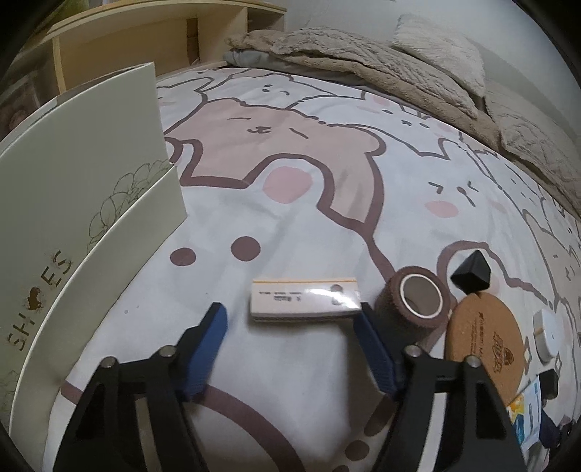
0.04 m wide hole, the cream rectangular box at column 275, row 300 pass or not Yes
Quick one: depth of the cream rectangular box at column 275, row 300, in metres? Estimated at 0.111 m.
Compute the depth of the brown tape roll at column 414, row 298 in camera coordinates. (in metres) Looks like 0.106 m.
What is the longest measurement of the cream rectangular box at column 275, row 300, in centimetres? Looks like 5.7 cm.
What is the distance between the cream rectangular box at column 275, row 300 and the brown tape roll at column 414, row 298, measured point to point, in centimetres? roughly 7.5 cm
